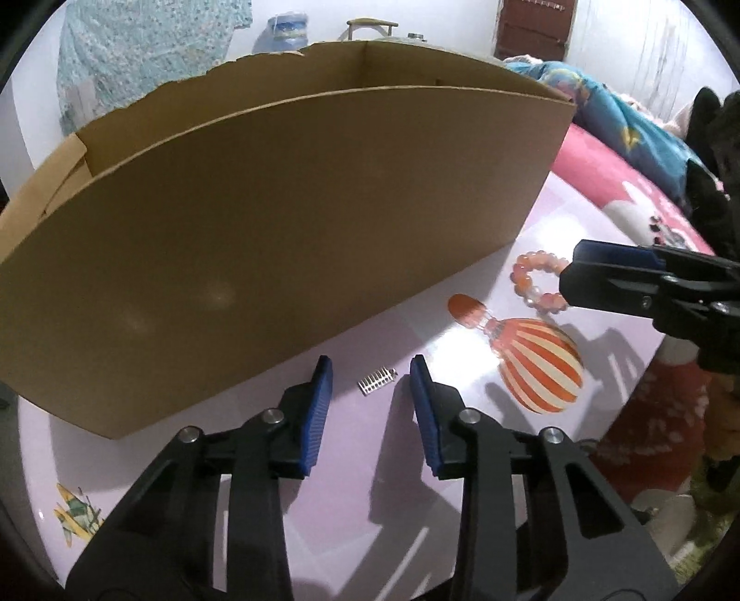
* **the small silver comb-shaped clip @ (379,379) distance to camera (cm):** 12.9
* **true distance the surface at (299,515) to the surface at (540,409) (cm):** 12.6
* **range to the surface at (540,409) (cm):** 12.0
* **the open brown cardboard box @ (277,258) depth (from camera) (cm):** 7.7
